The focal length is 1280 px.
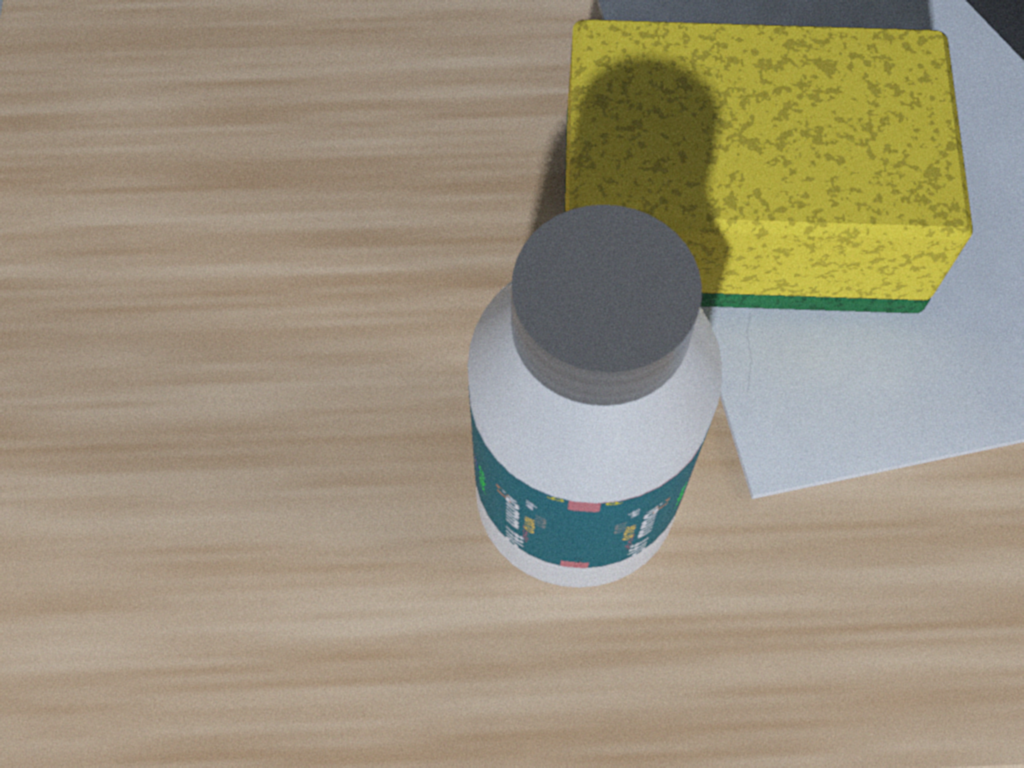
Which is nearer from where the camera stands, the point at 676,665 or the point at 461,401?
the point at 676,665

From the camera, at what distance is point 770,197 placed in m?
0.274

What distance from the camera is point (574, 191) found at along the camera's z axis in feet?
0.903

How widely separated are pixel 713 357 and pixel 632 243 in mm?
31

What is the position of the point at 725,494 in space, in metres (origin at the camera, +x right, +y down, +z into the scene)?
(0.048, 0.025, 0.287)

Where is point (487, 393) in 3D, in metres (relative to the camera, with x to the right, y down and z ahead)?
(-0.004, 0.002, 0.221)

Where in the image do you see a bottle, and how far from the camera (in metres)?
(591, 395), 0.203 metres

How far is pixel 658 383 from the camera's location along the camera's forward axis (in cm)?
20.6

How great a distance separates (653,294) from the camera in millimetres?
201

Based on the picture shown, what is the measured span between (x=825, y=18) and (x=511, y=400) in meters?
0.180

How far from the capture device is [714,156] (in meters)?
0.278

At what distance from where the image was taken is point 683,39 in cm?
29.1

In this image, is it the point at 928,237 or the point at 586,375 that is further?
the point at 928,237

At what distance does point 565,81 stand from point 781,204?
0.085m

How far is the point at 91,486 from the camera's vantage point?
0.288 metres

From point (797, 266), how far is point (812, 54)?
4.9 cm

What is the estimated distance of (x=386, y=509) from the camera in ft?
0.937
